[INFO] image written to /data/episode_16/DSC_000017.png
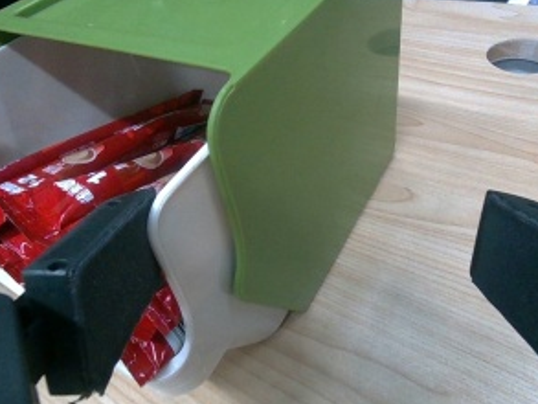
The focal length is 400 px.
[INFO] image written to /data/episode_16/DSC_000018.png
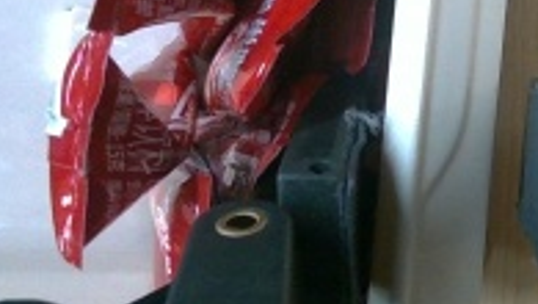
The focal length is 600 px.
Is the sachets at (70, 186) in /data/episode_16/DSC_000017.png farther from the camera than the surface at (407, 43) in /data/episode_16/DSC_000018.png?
Yep
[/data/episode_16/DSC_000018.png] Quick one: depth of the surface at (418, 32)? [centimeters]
7.1 centimeters
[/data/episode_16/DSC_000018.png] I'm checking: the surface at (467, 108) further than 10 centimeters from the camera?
Nope
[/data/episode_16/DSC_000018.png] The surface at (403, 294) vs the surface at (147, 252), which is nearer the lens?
The surface at (403, 294)
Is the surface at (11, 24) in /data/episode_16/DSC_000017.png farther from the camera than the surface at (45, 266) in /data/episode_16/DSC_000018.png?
Nope
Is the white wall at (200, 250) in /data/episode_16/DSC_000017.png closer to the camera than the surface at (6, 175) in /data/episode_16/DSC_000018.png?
Yep
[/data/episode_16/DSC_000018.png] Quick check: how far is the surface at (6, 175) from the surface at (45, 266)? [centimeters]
3.4 centimeters
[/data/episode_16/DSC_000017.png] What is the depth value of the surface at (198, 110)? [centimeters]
22.1 centimeters
